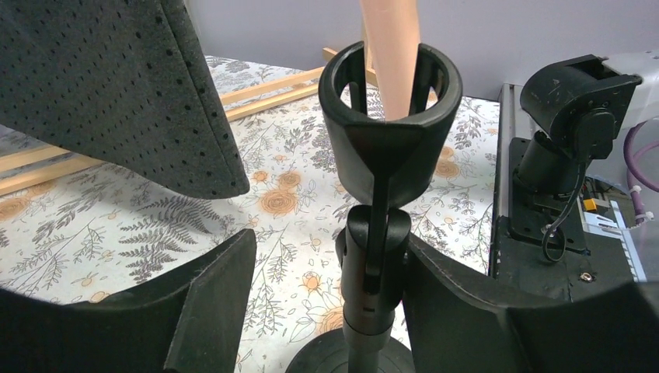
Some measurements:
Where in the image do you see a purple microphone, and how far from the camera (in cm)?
not in this picture

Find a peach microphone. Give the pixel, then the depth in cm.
x=388, y=55, 21.0cm

